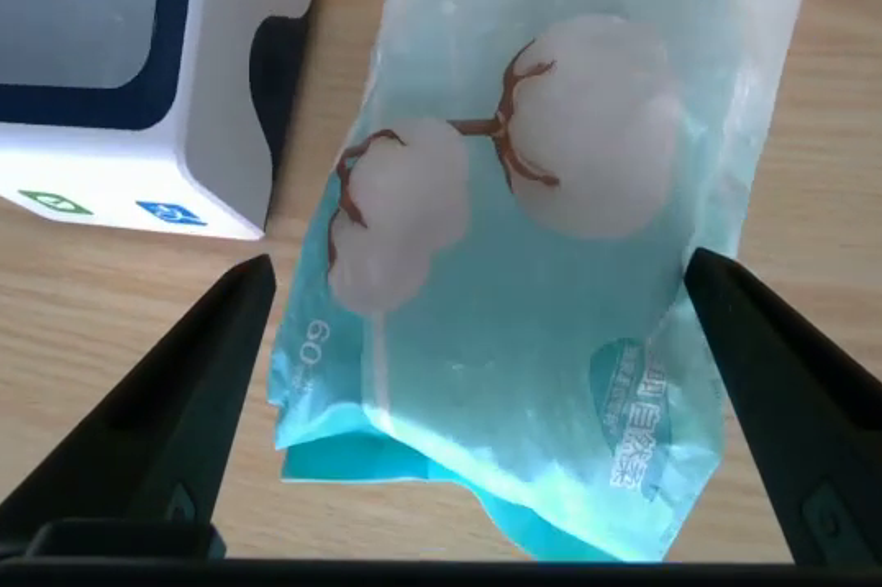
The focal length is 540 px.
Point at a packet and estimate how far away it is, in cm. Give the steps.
Position in the image: (528, 292)
Endpoints: (316, 216), (682, 281)
Apparent size = √((682 - 316)² + (281 - 216)²) = 372 px
Actual size ≈ 8.8 cm
Distance = focal length × actual size / apparent size = 540 × 8.8 / 372 = 12.8 cm
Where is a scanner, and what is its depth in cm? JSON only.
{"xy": [69, 95], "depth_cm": 14.3}
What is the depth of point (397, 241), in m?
0.125
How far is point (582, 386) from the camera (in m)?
0.113
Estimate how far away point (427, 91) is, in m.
0.129
